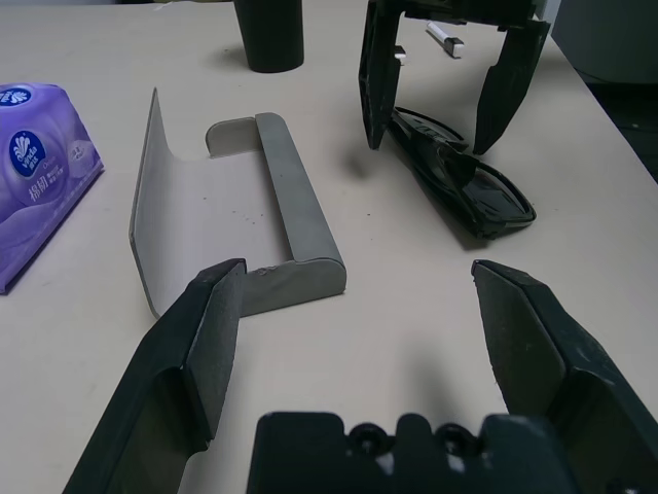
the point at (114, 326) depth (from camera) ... 18.6 cm
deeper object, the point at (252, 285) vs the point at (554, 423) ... the point at (252, 285)
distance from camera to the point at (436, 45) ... 47.4 cm
